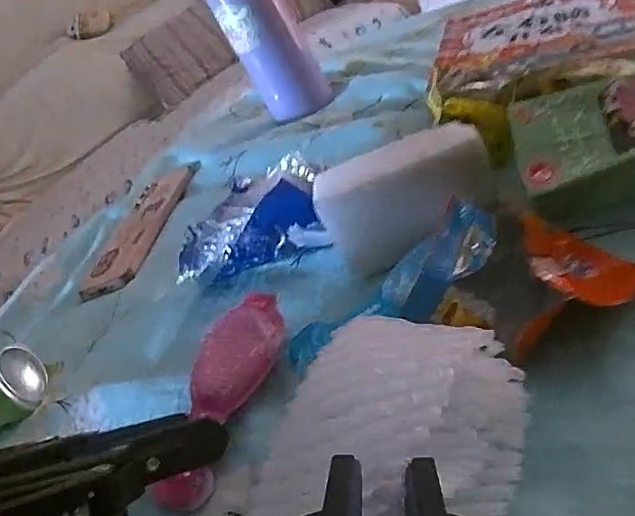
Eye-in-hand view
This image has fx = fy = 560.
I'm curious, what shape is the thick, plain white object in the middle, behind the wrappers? A rectangular block with rounded edges
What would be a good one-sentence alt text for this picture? A black gripper reaches over a blue cloth scattered with wrappers, boxes and other household items.
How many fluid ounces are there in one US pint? 16 US fluid ounces
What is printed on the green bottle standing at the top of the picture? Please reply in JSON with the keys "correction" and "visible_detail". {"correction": "The bottle standing at the top is light purple, not green.", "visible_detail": "It has a pale patterned area on its side, but no readable text."}
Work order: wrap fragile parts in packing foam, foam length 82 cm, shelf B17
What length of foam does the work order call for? The work order calls for 82 cm of foam.
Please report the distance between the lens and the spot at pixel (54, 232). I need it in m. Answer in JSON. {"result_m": 1.398}
